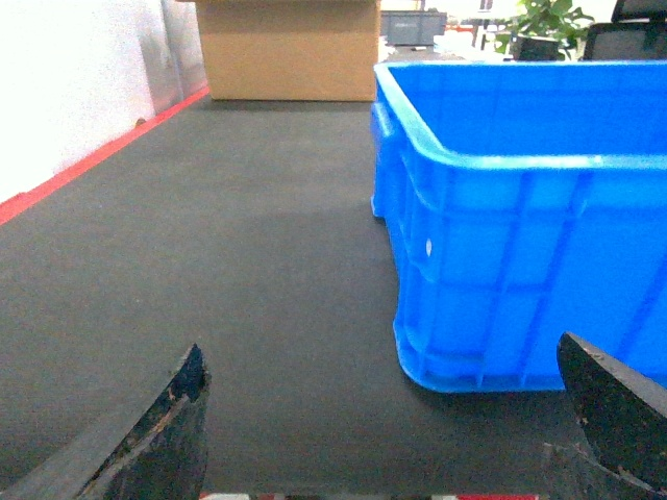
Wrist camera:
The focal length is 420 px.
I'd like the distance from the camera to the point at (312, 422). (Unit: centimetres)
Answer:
Approx. 27.8 centimetres
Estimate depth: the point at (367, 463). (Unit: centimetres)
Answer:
Approx. 25.9 centimetres
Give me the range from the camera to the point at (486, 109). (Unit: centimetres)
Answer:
Approx. 49.7 centimetres
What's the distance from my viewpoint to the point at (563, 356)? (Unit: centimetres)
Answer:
Approx. 10.2 centimetres
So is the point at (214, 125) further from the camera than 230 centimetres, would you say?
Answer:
Nope
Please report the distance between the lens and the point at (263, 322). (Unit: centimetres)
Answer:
Approx. 35.8 centimetres
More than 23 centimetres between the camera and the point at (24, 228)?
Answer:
Yep
